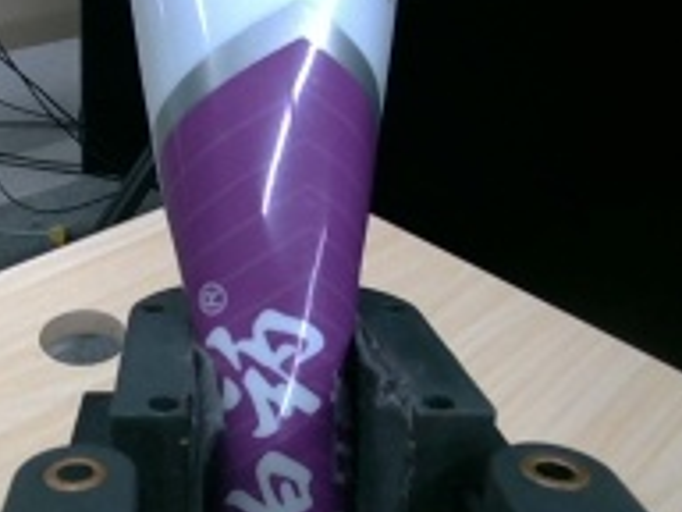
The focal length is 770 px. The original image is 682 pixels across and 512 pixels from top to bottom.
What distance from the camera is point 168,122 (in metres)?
0.088

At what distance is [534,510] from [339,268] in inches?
1.34

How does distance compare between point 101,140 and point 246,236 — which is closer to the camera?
point 246,236

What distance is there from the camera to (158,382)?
0.254 ft

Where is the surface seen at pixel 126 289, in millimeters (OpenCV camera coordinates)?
(-134, 21, 464)

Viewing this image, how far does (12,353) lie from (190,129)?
1.169ft

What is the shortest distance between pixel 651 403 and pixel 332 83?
0.424 meters

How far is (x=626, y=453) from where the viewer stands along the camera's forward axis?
16.67 inches

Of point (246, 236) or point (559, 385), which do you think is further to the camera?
point (559, 385)

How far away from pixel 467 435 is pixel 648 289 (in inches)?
37.98

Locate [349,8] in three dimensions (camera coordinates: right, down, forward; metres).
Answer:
(0.001, -0.027, 0.088)

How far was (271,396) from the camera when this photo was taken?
0.085 metres

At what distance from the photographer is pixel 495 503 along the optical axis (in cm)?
6.9

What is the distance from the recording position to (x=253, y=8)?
8.5 centimetres

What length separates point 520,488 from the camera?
6.9cm

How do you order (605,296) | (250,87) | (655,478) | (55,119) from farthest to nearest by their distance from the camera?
(55,119), (605,296), (655,478), (250,87)

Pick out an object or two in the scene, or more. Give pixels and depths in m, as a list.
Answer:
- toothpaste tube (271,225): 0.085 m

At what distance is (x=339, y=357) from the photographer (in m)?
0.089
